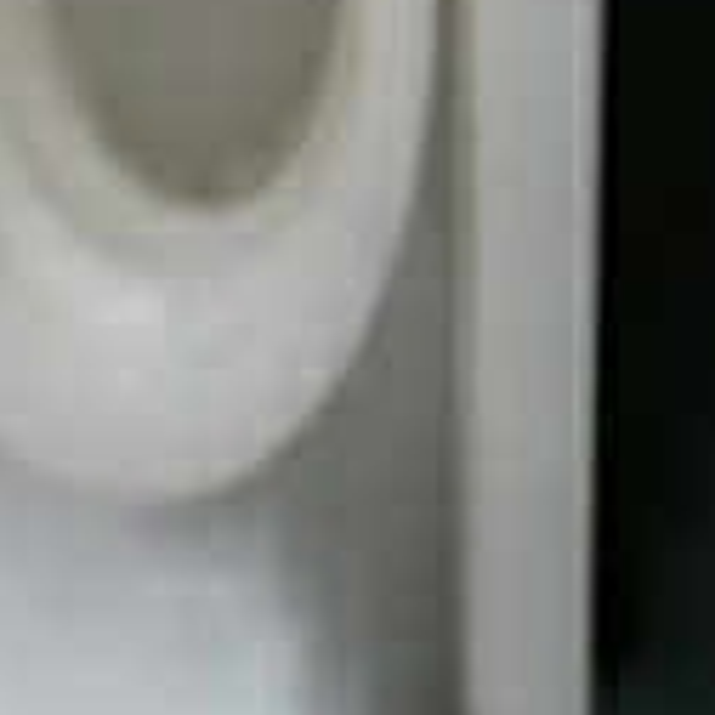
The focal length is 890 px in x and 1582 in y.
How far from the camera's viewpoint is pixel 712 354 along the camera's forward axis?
0.283 feet

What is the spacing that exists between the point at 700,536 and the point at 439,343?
31 mm

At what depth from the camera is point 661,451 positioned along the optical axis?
0.089 metres

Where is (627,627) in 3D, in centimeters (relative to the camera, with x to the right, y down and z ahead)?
(2.9, 1.6, 9.3)

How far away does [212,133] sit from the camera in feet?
0.326

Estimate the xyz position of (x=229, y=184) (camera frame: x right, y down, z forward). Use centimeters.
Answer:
(-1.4, -1.1, 10.0)

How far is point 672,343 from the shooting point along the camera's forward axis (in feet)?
0.284

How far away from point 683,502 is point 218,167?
0.176 feet

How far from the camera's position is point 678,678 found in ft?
0.306

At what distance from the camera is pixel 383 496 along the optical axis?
0.345 ft

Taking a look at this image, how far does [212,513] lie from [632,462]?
4.8 centimetres

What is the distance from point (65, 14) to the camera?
0.322 ft

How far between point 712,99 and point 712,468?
21mm

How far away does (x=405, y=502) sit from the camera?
0.345ft

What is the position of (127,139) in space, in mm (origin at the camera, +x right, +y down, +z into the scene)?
(-25, -13, 100)

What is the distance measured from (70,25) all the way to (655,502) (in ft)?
0.221

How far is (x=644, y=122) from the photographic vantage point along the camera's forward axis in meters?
0.085
